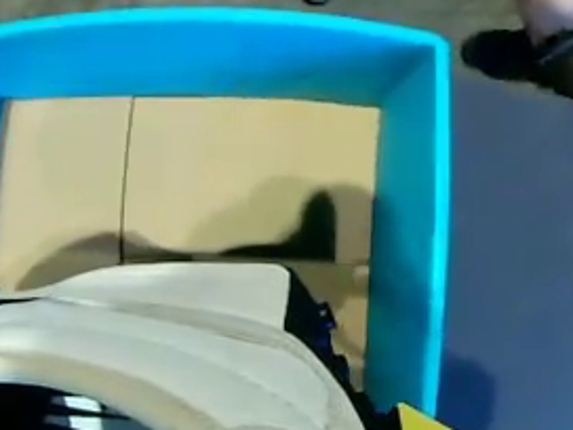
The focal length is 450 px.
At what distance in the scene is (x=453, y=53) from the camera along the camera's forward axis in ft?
3.96

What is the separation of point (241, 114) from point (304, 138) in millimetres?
56

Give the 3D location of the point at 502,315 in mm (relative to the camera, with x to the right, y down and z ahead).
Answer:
(199, 93, 369)

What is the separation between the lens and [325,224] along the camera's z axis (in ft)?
1.18

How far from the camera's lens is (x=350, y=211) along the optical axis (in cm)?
36.2

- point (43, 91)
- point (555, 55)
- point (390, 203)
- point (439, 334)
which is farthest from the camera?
point (555, 55)

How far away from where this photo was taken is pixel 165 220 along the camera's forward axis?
0.36m

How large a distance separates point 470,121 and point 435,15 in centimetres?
102.2

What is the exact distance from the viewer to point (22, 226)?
0.35m

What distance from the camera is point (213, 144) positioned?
360 mm

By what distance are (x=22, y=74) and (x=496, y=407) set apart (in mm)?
512

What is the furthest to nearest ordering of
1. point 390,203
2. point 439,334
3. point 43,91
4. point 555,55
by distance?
1. point 555,55
2. point 43,91
3. point 390,203
4. point 439,334

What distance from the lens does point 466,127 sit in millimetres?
378

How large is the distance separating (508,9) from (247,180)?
4.336ft

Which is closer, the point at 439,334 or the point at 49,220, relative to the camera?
the point at 439,334

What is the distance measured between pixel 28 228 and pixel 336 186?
0.28 m

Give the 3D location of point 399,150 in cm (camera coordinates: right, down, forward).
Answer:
(7.8, -4.6, 30.3)

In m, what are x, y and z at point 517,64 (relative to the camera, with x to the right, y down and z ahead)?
(0.710, -0.495, 1.213)

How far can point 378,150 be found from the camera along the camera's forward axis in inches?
14.24

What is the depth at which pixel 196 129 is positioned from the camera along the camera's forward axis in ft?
1.18

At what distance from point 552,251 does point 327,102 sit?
0.851 ft

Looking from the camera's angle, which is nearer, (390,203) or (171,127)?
(390,203)

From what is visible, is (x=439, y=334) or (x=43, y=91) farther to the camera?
(x=43, y=91)
